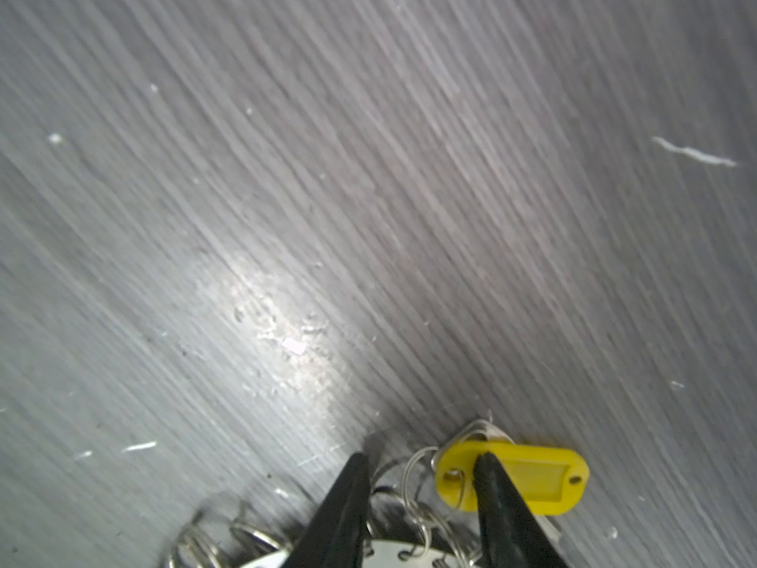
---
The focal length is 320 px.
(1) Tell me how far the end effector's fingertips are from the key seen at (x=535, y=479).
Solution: About 1.5 inches.
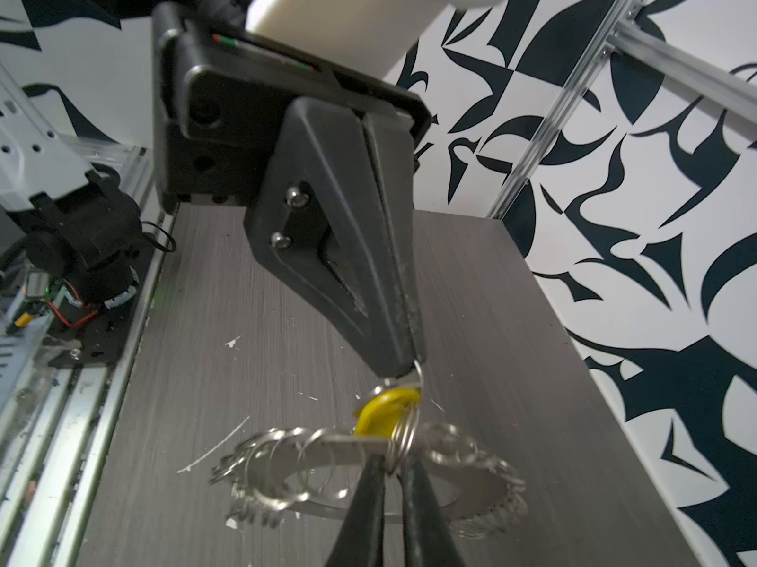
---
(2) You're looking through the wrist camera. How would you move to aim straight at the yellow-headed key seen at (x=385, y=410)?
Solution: 0.1 inches left and 0.2 inches up.
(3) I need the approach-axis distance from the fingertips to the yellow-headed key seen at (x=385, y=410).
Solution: 0.6 inches or so.
